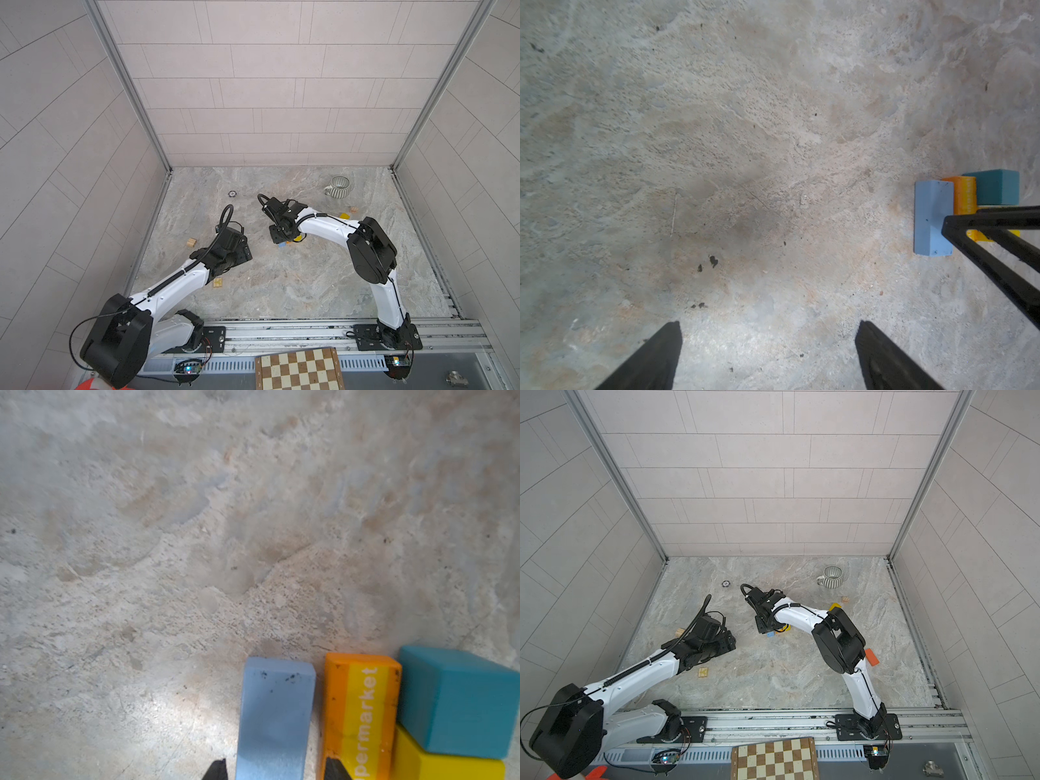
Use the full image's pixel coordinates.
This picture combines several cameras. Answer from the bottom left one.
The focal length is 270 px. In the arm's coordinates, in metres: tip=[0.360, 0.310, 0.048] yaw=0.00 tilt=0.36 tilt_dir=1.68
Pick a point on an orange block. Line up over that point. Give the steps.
Orange block: at (360, 726)
Going straight down, the gripper lands at: (272, 759)
Error right in the image ≈ 0.035 m
Error up in the image ≈ 0.010 m
Image right, in the arm's axes = (cos(yaw), sin(yaw)) = (cos(0.00), sin(0.00)) = (1.000, 0.000)
Image up, in the arm's axes = (-sin(yaw), cos(yaw)) = (0.000, 1.000)
Move = error right × image right + error up × image up = 0.035 × (1.000, 0.000) + 0.010 × (0.000, 1.000) = (0.035, 0.010) m
Goal = tip + move = (0.360, 0.310) + (0.035, 0.010) = (0.395, 0.320) m
Distance to move = √(0.035² + 0.010²) = 0.036 m
Lined up before moving (within 0.02 m)? 0.036 ≥ 0.02, so no
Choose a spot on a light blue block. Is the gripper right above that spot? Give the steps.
Light blue block: at (272, 737)
Going straight down, the gripper lands at: (272, 759)
Error right in the image ≈ 0.000 m
Error up in the image ≈ 0.008 m
Image right, in the arm's axes = (cos(yaw), sin(yaw)) = (cos(0.00), sin(0.00)) = (1.000, 0.000)
Image up, in the arm's axes = (-sin(yaw), cos(yaw)) = (0.000, 1.000)
Move = error right × image right + error up × image up = 0.000 × (1.000, 0.000) + 0.008 × (0.000, 1.000) = (0.000, 0.008) m
Goal = tip + move = (0.360, 0.310) + (0.000, 0.008) = (0.360, 0.318) m
Distance to move = √(0.000² + 0.008²) = 0.008 m
Lined up (within 0.02 m)? 0.008 < 0.02, so yes
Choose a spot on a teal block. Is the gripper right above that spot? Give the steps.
Teal block: at (458, 701)
Going straight down, the gripper lands at: (272, 759)
Error right in the image ≈ 0.063 m
Error up in the image ≈ 0.027 m
Image right, in the arm's axes = (cos(yaw), sin(yaw)) = (cos(0.00), sin(0.00)) = (1.000, 0.000)
Image up, in the arm's axes = (-sin(yaw), cos(yaw)) = (0.000, 1.000)
Move = error right × image right + error up × image up = 0.063 × (1.000, 0.000) + 0.027 × (0.000, 1.000) = (0.063, 0.027) m
Goal = tip + move = (0.360, 0.310) + (0.063, 0.027) = (0.423, 0.337) m
Distance to move = √(0.063² + 0.027²) = 0.069 m
Lined up (within 0.02 m)? 0.069 ≥ 0.02, so no
